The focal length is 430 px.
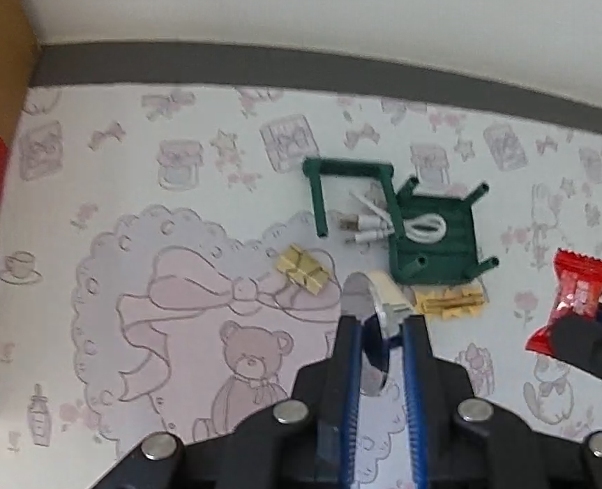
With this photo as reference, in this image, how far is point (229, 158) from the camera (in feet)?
0.939

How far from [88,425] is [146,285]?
0.318ft

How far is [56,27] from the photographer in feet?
0.912

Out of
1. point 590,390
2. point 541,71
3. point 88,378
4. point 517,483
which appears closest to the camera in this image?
point 517,483

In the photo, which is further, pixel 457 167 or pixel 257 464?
pixel 457 167

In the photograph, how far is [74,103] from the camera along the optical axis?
0.917ft

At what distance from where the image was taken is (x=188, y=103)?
0.294 meters

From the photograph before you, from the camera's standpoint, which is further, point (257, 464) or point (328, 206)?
point (328, 206)

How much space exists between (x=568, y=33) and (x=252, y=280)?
0.324 meters

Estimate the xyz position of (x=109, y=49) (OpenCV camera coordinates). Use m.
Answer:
(-0.161, -0.151, 0.298)

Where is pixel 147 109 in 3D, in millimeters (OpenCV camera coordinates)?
(-114, -94, 288)

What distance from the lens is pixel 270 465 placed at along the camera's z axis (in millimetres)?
68

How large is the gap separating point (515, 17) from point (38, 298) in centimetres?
40.2

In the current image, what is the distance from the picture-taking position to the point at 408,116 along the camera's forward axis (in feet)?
1.050

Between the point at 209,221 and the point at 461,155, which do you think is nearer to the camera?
the point at 209,221

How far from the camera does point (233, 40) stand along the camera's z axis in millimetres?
315

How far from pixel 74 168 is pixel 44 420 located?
0.546 feet

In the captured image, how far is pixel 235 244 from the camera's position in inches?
10.65

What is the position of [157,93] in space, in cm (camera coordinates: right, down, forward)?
(-11.0, -10.8, 29.2)

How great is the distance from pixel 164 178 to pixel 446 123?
8.73 inches

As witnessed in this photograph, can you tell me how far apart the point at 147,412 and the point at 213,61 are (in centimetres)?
25.1

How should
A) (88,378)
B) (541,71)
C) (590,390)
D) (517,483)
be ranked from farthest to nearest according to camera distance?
(541,71), (590,390), (88,378), (517,483)

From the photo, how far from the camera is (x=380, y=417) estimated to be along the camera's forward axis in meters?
0.251
